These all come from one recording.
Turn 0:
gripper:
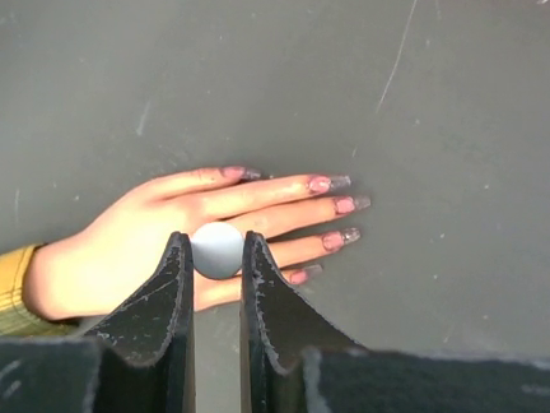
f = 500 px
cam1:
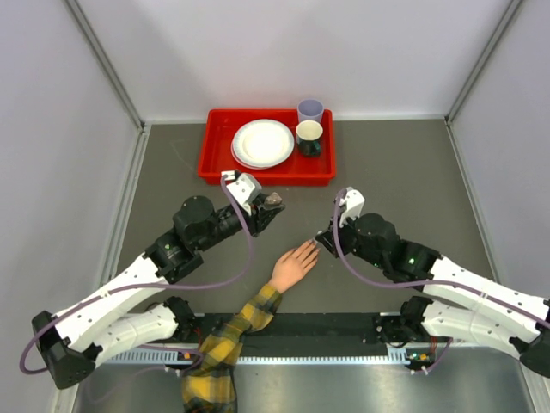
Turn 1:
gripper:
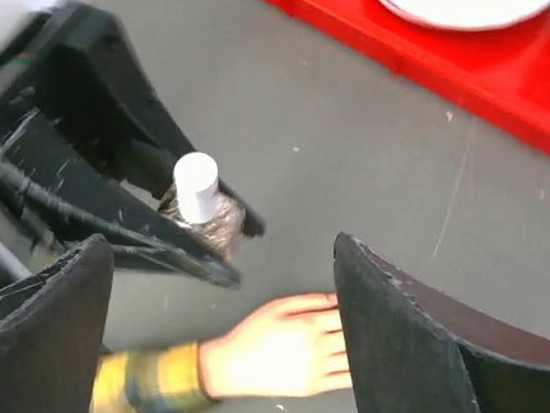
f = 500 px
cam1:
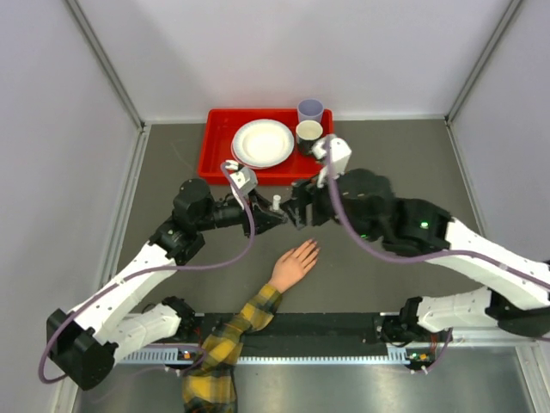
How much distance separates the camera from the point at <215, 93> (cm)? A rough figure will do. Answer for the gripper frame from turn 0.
around 34 centimetres
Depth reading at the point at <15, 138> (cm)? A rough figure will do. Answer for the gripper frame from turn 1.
around 15 centimetres
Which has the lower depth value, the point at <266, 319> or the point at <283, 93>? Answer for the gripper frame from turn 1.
the point at <266, 319>
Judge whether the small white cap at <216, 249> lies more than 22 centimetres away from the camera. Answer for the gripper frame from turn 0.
no
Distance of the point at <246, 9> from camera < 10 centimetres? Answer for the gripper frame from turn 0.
no
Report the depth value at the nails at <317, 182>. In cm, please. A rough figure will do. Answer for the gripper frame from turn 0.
around 29 centimetres
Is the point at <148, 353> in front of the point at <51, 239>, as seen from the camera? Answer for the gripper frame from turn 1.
no
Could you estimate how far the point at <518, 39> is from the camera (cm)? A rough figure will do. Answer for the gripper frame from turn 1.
around 53 centimetres
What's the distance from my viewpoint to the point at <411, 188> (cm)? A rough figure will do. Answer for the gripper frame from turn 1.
around 51 centimetres
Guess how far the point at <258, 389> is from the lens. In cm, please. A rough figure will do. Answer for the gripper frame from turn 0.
around 7 centimetres
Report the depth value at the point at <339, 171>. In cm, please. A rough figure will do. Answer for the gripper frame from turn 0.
around 32 centimetres
